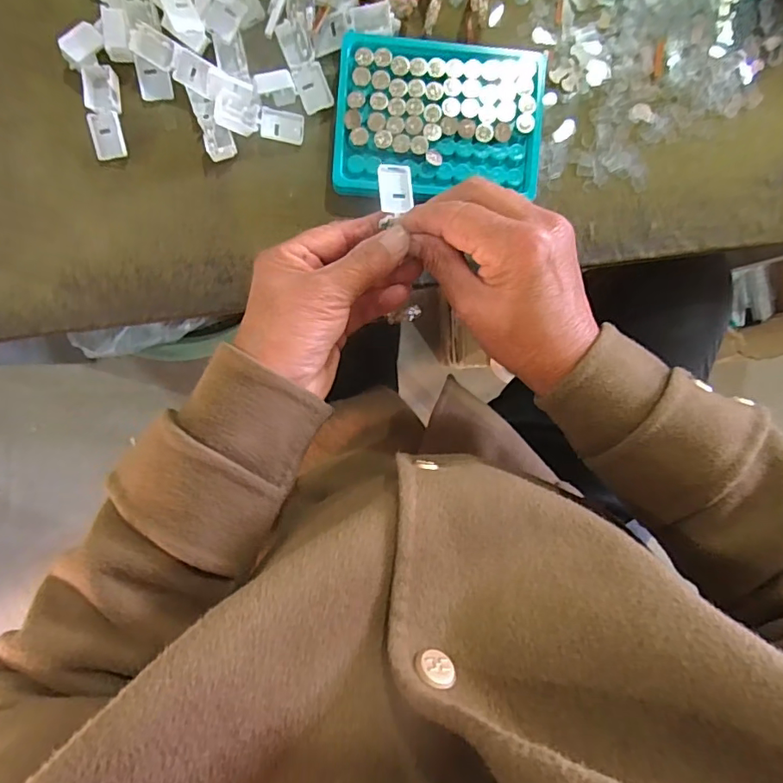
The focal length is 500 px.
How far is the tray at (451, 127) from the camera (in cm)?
32.1
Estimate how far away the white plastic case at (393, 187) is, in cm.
29.2
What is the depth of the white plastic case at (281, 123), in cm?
32.1
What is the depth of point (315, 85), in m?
0.318
